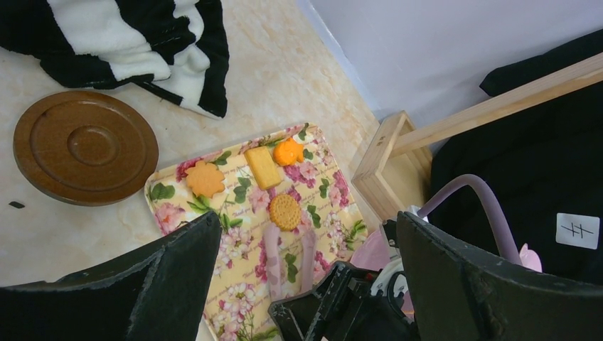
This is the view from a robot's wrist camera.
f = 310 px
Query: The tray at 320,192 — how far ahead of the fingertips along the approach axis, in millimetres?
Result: 201 mm
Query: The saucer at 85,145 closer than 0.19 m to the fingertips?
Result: no
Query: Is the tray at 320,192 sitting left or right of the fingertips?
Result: right
